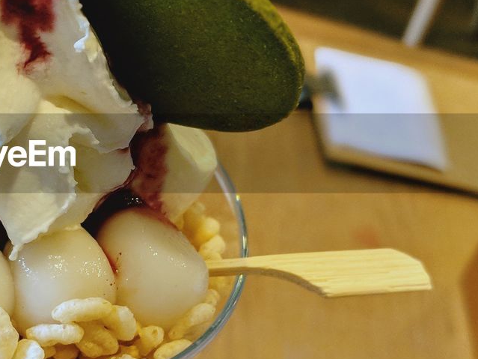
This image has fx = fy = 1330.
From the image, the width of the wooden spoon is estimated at 0.9cm.
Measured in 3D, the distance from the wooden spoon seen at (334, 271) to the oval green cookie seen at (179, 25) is 6.2cm.
